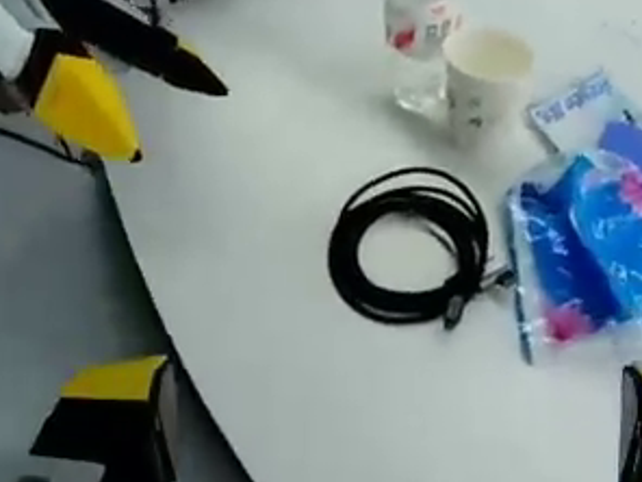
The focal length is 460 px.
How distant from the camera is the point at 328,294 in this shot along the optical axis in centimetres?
30.7

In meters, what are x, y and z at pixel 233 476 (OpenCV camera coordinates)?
(-0.059, 0.147, 0.256)

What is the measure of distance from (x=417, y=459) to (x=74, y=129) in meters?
0.234

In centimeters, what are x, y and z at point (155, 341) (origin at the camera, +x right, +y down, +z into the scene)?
(-12.0, 7.5, 31.0)

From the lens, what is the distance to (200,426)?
0.276 m

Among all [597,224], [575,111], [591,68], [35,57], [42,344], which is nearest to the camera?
[35,57]

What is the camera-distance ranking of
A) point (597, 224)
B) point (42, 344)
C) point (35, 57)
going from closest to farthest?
point (35, 57), point (597, 224), point (42, 344)

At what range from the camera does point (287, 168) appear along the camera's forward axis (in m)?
0.374

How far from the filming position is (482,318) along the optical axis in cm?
27.8

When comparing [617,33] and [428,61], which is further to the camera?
[617,33]

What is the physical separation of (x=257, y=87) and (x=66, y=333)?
294 mm

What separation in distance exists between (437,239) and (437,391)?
0.109 meters

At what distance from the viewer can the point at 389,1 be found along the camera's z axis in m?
0.314

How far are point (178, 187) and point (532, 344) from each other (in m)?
0.301

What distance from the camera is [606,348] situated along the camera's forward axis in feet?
0.809

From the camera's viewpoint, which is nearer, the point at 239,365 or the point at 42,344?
the point at 239,365

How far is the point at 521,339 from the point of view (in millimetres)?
264

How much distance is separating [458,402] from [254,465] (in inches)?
4.98

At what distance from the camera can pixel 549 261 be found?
0.276 m

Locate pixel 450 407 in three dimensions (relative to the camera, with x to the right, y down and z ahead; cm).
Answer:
(7.2, 10.0, 25.1)

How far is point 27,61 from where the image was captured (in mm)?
138

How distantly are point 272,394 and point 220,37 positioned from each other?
1.393 ft

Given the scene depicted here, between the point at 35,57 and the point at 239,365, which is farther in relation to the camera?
the point at 239,365
